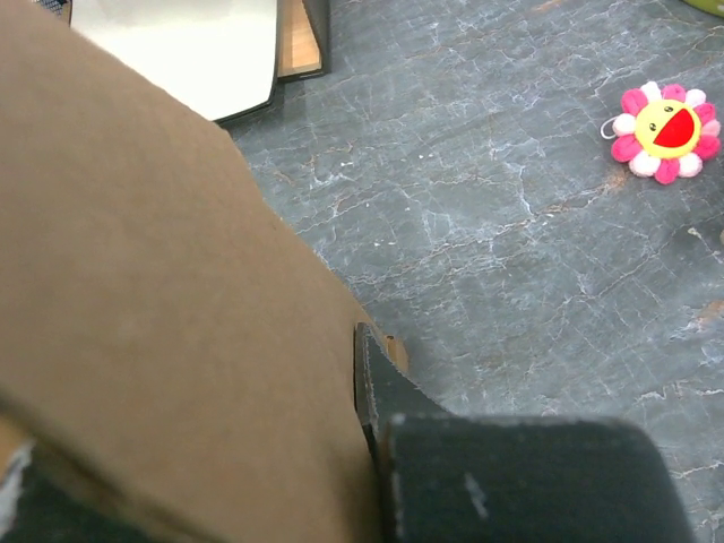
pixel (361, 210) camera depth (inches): 12.9
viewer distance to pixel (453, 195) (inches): 12.5
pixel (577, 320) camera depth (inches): 10.7
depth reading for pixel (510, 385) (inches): 10.5
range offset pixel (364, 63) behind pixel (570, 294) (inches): 3.9
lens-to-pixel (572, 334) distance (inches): 10.6
